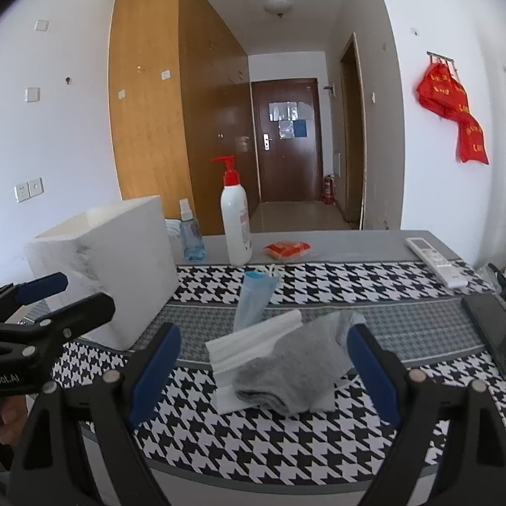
Q: Would sliding the white remote rightward in the image start closing the horizontal gap to the blue face mask?
A: No
Q: Suppose the robot picks up the blue face mask, then the white remote. Which way does its hand move between the picks, right or left?
A: Right
